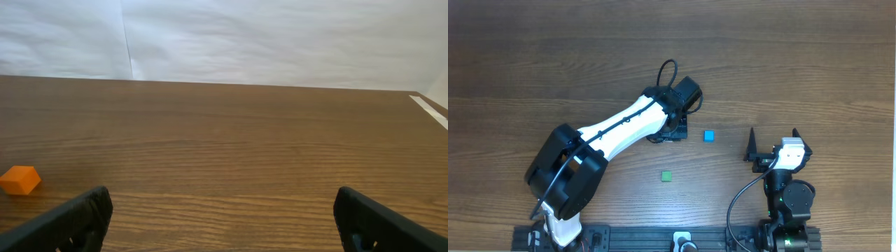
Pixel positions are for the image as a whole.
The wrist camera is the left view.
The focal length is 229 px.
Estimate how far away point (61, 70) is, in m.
0.60
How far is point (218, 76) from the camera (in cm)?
61.1
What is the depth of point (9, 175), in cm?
28.7
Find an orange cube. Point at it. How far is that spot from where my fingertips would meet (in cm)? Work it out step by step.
Where the fingertips would meet: pixel (224, 196), depth ≈ 9.8 cm
Orange cube: pixel (19, 179), depth ≈ 28.2 cm
Forward = object depth − fingertip depth = 28.2 − 9.8 = 18.4 cm
Right of the fingertips ≈ -25.6 cm
Down from the fingertips ≈ 3.5 cm
Distance = √(forward² + right² + down²) = √(18.4² + (-25.6)² + 3.5²) = 31.7 cm
